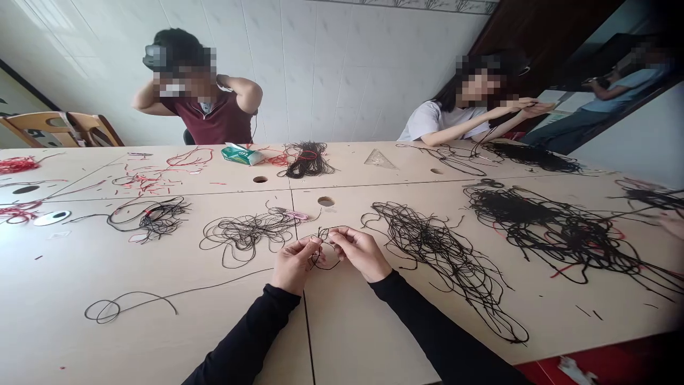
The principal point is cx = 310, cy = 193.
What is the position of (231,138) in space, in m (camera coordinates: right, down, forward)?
(-0.449, -0.417, 0.962)

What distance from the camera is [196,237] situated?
39.3 centimetres

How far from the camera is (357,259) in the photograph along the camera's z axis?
0.898 ft

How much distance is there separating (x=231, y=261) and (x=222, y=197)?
0.272 m

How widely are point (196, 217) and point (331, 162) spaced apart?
21.69 inches

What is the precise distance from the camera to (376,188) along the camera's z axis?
57.8 cm

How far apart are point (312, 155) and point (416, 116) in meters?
0.717

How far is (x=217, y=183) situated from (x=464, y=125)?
1.151m

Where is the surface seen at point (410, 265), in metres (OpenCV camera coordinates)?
(0.204, 0.195, 0.343)

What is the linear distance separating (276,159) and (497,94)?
3.707 ft

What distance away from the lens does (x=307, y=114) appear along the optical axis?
1711 mm

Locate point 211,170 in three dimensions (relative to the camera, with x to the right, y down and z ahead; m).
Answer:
(-0.385, -0.118, 0.659)

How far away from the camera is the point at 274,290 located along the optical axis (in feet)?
0.803

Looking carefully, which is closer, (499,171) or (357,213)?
(357,213)

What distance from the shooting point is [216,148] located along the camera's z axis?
0.854 meters

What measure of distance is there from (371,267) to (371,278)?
2.4 cm

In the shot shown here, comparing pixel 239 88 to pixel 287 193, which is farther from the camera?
pixel 239 88

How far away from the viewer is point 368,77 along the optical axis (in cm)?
144.3

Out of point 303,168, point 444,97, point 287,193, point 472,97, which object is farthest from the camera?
point 444,97

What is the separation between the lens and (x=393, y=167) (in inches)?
28.02

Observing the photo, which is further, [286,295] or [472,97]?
[472,97]

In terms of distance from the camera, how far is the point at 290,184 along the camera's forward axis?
583 millimetres

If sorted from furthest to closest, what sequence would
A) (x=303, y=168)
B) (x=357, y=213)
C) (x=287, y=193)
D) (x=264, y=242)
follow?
(x=303, y=168)
(x=287, y=193)
(x=357, y=213)
(x=264, y=242)
